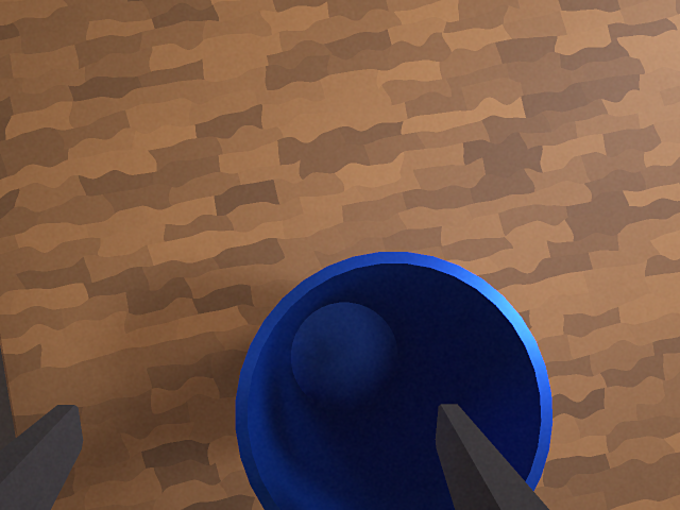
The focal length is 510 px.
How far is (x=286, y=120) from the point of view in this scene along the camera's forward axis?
24.3cm

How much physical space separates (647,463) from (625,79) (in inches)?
7.43

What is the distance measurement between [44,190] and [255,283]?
108 millimetres

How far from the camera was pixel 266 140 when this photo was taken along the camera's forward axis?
0.241 meters

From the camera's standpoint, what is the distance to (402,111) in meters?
0.250

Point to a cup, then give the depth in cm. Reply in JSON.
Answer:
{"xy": [385, 385], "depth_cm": 23.5}

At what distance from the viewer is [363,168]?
0.246 metres

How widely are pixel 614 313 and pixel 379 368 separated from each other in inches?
4.67

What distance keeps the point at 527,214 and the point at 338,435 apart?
0.458 ft

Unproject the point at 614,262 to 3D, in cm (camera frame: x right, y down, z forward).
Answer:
(13.4, 0.4, 25.6)

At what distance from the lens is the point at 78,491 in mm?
220

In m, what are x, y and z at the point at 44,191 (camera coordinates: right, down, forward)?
(-0.138, -0.030, 0.228)

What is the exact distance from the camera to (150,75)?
0.779 ft

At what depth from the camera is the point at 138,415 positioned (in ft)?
0.740

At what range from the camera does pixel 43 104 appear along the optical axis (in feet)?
0.758
